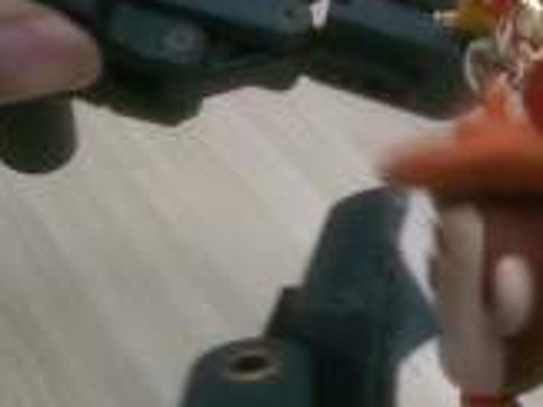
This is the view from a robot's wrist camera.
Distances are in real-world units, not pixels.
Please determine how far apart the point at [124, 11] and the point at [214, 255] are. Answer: ~18.0 centimetres
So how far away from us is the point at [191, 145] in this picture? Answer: ~35.9 centimetres
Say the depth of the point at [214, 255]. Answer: ~31.5 centimetres
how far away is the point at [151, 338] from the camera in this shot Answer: ~29.9 centimetres
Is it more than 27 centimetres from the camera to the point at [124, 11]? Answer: No
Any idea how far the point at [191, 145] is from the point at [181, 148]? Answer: ~0.5 centimetres
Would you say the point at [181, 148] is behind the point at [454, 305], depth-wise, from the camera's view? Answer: Yes
